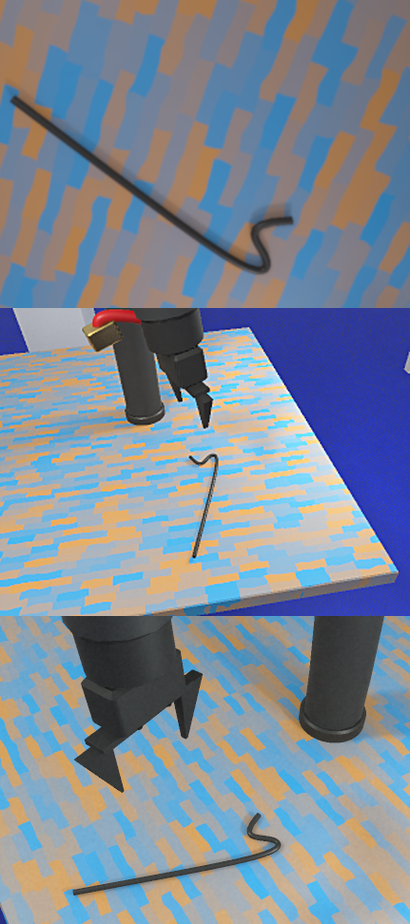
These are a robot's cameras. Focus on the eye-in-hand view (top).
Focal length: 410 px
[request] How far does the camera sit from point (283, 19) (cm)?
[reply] Around 29.8 cm.
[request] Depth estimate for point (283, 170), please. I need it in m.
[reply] 0.325 m or so.
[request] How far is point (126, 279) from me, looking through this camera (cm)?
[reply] Somewhere near 33.5 cm.
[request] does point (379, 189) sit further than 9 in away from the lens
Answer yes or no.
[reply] Yes
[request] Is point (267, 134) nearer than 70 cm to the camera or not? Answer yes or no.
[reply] Yes
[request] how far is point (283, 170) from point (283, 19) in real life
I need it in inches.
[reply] Estimated: 4.4 in.
